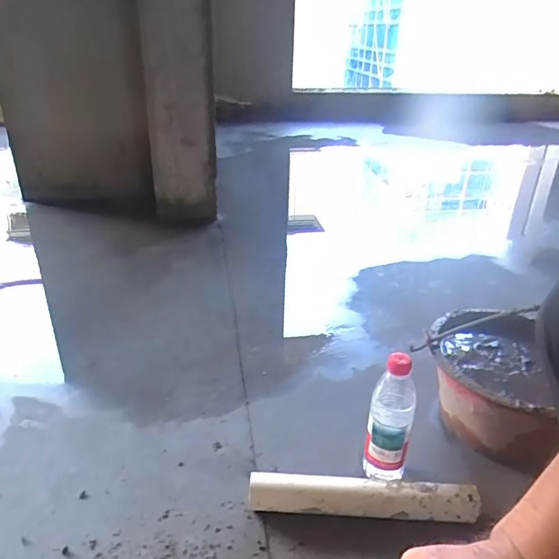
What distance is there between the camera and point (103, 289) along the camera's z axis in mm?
1265

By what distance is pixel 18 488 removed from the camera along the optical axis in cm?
73.1

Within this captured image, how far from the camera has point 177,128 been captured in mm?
1434

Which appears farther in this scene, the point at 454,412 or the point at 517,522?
the point at 454,412

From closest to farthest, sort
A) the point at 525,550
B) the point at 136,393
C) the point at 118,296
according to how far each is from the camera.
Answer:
the point at 525,550, the point at 136,393, the point at 118,296

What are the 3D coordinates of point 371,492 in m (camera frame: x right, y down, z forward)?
(0.130, 0.303, 0.677)

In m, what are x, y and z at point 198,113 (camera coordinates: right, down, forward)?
(-0.247, -0.507, 1.458)

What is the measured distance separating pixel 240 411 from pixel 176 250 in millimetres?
727

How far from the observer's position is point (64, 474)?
0.755 m

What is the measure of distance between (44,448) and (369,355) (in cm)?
65.1

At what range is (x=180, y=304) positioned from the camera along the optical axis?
4.024 ft

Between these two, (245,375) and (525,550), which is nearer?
(525,550)

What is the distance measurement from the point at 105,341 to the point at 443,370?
2.336ft

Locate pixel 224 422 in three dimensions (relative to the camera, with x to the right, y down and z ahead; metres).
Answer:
(-0.100, 0.258, 0.862)

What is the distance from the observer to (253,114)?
7.655 feet

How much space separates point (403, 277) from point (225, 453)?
0.783 metres

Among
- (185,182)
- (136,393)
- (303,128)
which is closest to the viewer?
(136,393)

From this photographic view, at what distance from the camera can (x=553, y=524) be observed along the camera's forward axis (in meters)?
0.339

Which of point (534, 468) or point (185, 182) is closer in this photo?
point (534, 468)

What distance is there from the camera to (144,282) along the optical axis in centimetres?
131.5

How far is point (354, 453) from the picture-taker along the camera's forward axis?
802 millimetres

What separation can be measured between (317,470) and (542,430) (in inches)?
13.84

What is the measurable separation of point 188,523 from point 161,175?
3.650ft
